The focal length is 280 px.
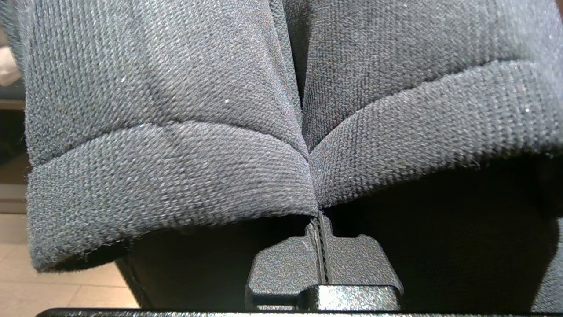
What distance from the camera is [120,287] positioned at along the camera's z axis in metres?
0.788
